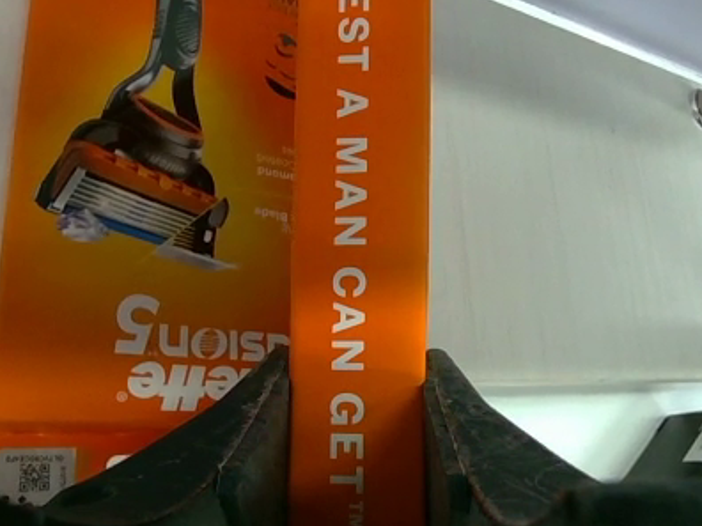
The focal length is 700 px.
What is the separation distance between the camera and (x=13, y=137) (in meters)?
0.19

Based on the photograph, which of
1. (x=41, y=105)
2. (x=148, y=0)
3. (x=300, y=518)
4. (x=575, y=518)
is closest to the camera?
(x=575, y=518)

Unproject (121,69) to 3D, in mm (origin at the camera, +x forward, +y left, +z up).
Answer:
(212, 68, 58)

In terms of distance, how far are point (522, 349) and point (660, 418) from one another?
196mm

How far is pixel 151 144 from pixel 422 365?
0.425 feet

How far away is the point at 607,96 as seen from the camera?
0.39 metres

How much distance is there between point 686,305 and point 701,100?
0.15 metres

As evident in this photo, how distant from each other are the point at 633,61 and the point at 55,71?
1.109 feet

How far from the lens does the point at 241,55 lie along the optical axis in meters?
0.23

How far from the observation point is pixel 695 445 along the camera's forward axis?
38.6cm

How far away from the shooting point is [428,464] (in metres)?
0.11

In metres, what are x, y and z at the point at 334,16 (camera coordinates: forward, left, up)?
(0.126, 0.003, 0.044)

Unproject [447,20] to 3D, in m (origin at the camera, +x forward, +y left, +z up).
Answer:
(0.330, -0.046, 0.115)

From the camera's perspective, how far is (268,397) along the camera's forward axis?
111 mm

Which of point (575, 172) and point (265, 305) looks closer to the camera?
point (265, 305)

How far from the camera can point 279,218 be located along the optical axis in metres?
0.23

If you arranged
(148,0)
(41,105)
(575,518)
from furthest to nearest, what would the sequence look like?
(148,0), (41,105), (575,518)

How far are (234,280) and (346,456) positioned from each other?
0.11 metres

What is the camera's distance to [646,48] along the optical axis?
0.54 metres

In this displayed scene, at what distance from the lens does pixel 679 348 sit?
360mm

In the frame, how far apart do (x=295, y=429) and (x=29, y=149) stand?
0.12 m

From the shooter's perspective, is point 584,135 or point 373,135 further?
point 584,135

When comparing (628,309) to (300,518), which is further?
(628,309)
